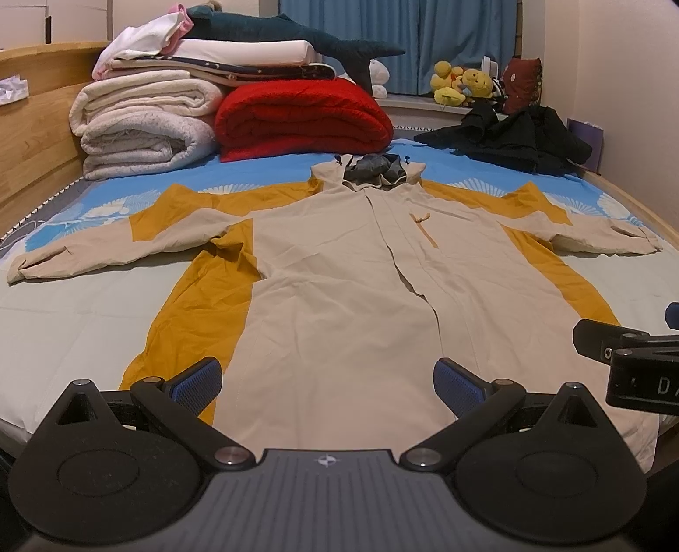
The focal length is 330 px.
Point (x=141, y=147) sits 90.1 cm from the camera.
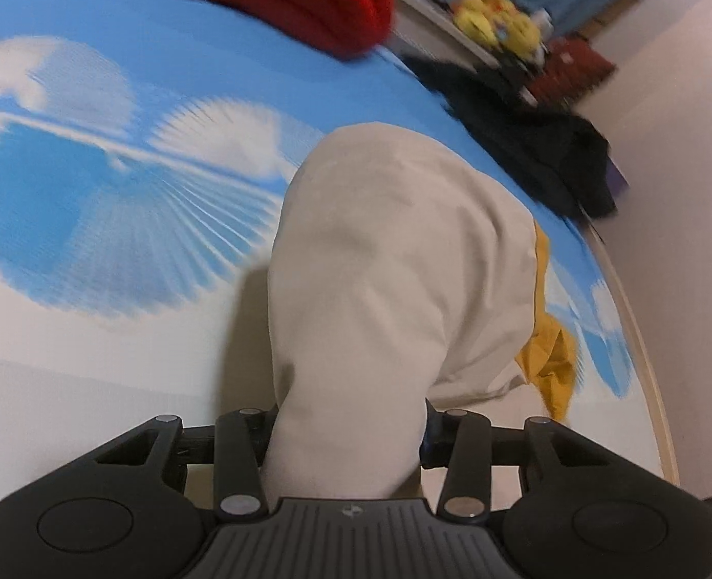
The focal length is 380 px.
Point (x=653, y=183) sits 110.4 cm from the camera.
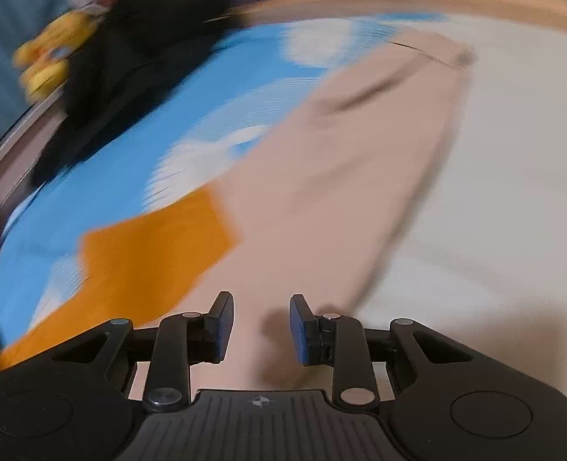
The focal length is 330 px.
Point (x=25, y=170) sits 85.0 cm from the camera.
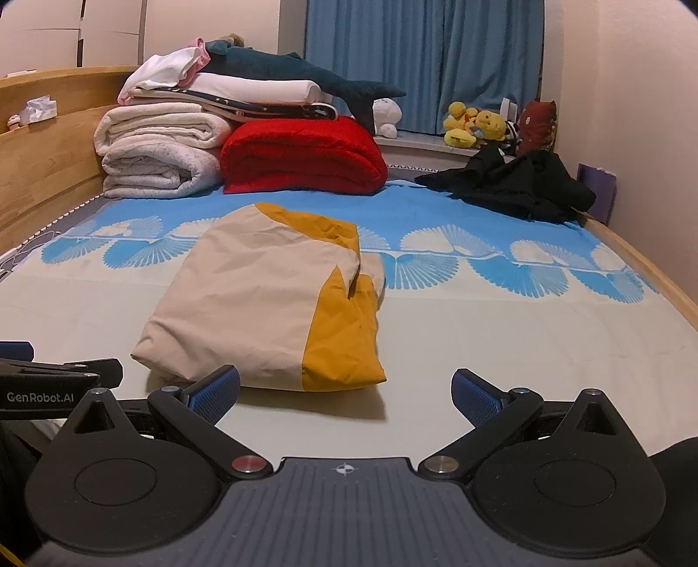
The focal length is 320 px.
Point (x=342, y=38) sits 167.6 cm from the camera.
